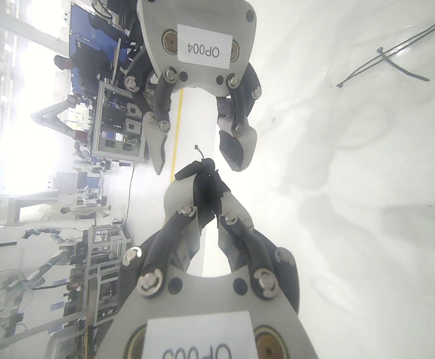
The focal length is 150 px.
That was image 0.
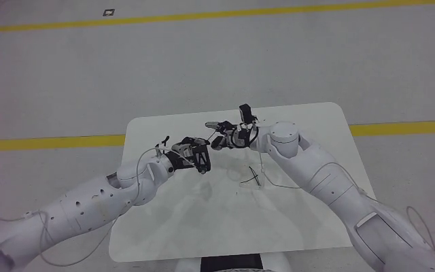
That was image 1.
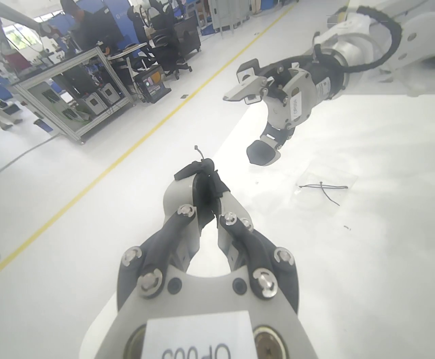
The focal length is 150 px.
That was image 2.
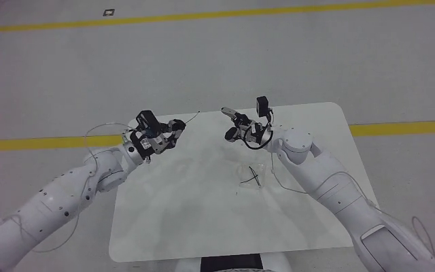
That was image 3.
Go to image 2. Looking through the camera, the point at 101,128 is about 272 cm away.
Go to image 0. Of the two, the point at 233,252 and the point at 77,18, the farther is the point at 77,18.
